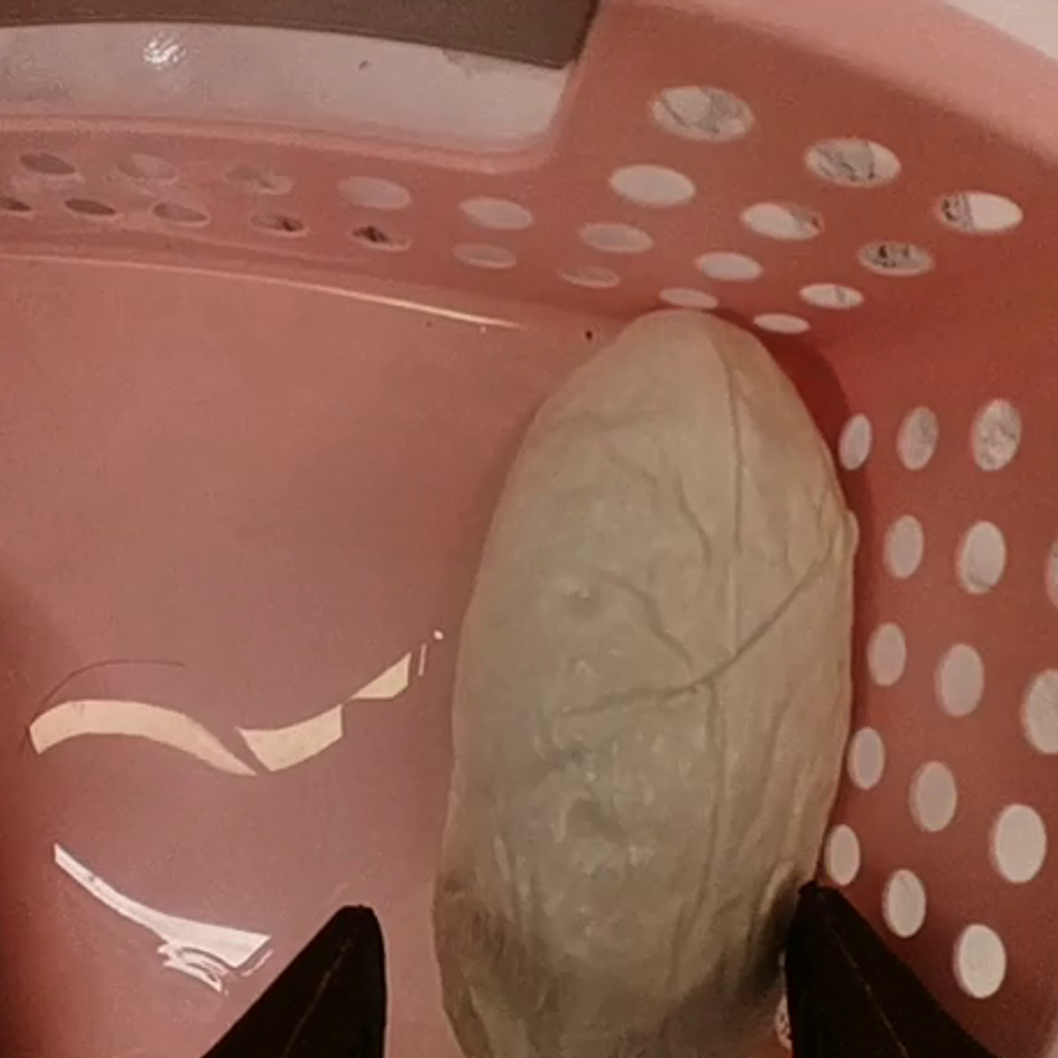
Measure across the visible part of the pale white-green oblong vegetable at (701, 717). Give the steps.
Real span ≈ 4.7 cm
Endpoints: (457, 694), (847, 731)
Span in the image = √((847 − 457)² + (731 − 694)²) = 392 px
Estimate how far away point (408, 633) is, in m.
0.125
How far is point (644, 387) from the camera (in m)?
0.089
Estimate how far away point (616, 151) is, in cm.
7.0
